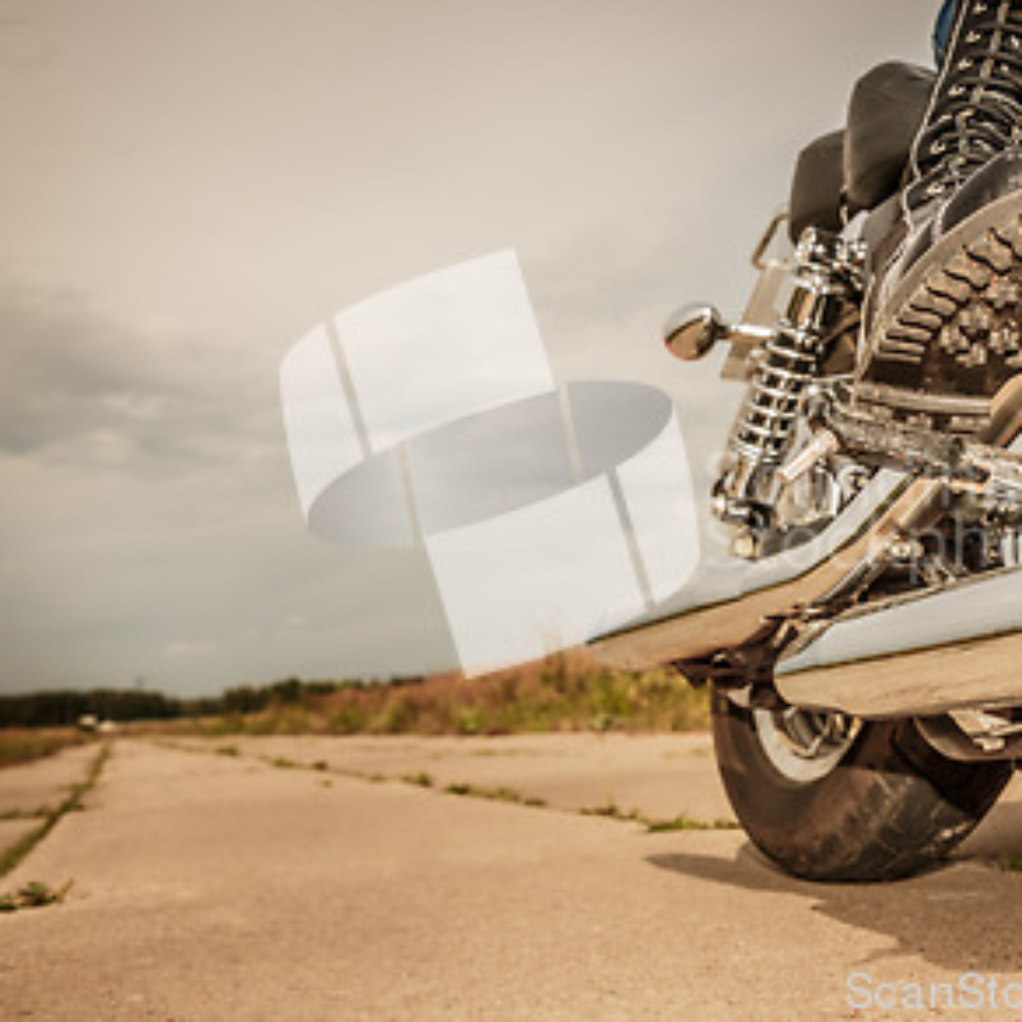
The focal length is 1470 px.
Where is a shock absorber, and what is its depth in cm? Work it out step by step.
Location: (785, 379)
Endpoints: (736, 523), (834, 239)
Apparent size = sqrt((834 - 736)^2 + (523 - 239)^2) = 300 px
Physical size: about 29.3 cm
Depth = focal length * physical size / apparent size = 1470 * 29.3 / 300 = 143.6 cm
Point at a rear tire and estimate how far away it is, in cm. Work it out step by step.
Location: (848, 792)
Endpoints: (719, 764), (978, 820)
Apparent size = sqrt((978 - 719)^2 + (820 - 764)^2) = 265 px
Physical size: about 26.8 cm
Depth = focal length * physical size / apparent size = 1470 * 26.8 / 265 = 148.7 cm
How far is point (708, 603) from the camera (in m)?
1.343
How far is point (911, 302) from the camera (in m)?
1.083
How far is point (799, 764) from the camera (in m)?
1.575
